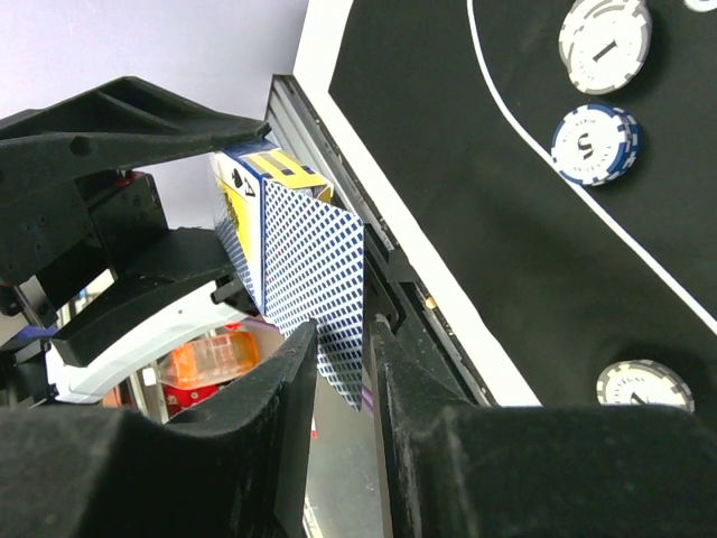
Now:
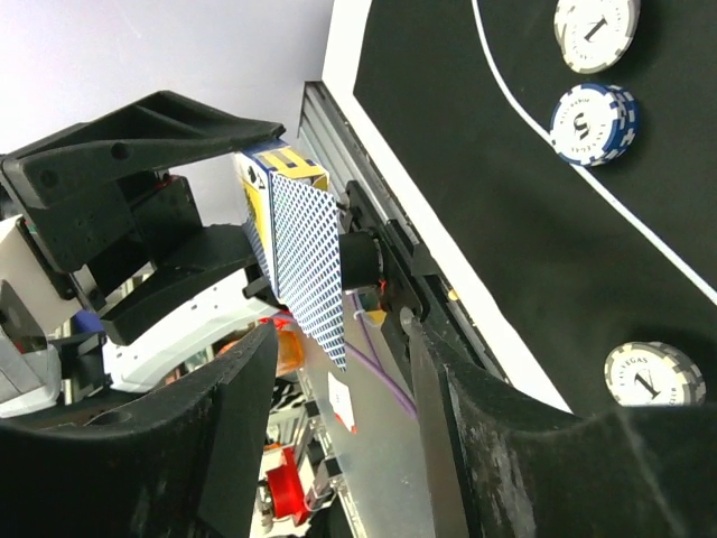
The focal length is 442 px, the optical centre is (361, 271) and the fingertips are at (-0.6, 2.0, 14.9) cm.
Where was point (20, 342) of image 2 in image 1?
out of view
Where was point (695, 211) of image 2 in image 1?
[692, 236]
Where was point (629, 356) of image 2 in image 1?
[625, 375]
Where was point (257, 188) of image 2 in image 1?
[242, 194]
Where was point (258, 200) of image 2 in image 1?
[243, 207]
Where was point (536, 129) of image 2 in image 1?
[531, 144]
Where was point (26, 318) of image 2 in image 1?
out of view
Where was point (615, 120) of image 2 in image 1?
[622, 143]
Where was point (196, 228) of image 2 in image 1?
[161, 231]
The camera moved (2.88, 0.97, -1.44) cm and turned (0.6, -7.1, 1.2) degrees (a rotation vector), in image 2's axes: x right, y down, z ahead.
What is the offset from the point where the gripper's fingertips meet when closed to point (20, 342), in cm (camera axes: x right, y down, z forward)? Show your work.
Same point in image 1: out of view, so can't triangulate
Depth by eye: about 21.1 cm
Right of the camera: about -16.6 cm
Down from the camera: about 3.4 cm
Offset = (right, down, depth) - fingertips = (-16.6, 3.4, 21.1) - (-0.6, 2.0, 14.9) = (-16.0, 1.4, 6.2) cm
Between the fingers? no
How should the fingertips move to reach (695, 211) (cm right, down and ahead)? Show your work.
Same point in image 1: (692, 236)
Lens distortion: small
Corrected for the turn = (692, 236) rotated by (-0.6, 7.1, -1.2) degrees = (785, 229)
Disparity in x = 785 - 695 = 90 px
Pixels from centre = 785 - 361 = 424 px
Depth = (focal length * move right - pixels from centre * move ahead) / disparity = (442 * 2.88 - 424 * (-1.44)) / 90 = (1272.96 - (-610.56)) / 90 = 1883.52 / 90 = 20.9 cm
Right of the camera: about 16.1 cm
Down from the camera: about -2.9 cm
Offset = (right, down, depth) - fingertips = (16.1, -2.9, 20.9) - (-0.6, 2.0, 14.9) = (16.7, -4.9, 6.0) cm
Between the fingers? no
